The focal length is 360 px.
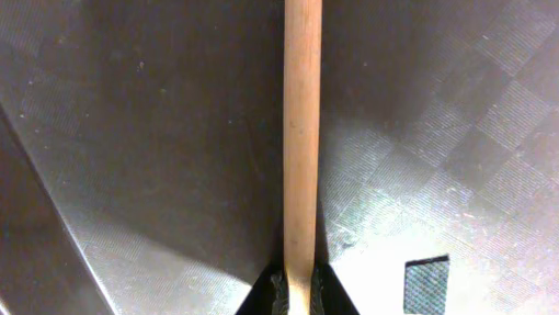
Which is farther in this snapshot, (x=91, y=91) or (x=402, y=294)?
(x=402, y=294)

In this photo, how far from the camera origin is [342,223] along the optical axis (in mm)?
86

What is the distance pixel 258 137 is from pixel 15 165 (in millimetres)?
54

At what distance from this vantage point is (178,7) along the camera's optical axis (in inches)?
2.67

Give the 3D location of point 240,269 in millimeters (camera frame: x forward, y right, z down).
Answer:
(91, -10, 29)

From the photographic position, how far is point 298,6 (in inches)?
2.60

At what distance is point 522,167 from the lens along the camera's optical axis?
8.0cm

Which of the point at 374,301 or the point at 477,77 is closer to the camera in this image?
the point at 477,77

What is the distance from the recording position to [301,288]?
0.09 m

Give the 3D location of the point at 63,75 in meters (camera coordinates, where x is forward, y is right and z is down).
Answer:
(0.073, -0.043, -0.016)

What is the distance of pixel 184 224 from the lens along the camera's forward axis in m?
0.09

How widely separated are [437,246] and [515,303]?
32 mm

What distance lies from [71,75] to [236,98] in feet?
0.11

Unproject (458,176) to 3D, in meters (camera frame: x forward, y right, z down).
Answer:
(0.081, 0.042, 0.004)

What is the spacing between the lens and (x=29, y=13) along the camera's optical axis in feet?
0.22

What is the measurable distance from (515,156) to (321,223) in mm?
47

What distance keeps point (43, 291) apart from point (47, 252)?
0.01 metres

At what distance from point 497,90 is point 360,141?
0.101ft

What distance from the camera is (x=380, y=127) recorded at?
0.252 ft

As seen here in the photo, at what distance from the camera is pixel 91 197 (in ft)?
0.27
